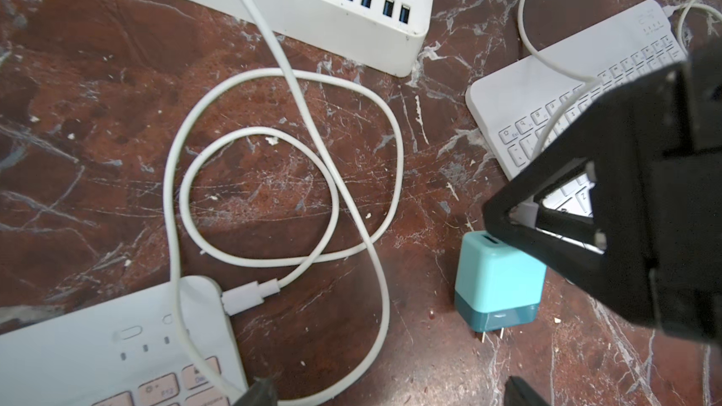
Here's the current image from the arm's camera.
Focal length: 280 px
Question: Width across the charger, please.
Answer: ~4.4 centimetres.

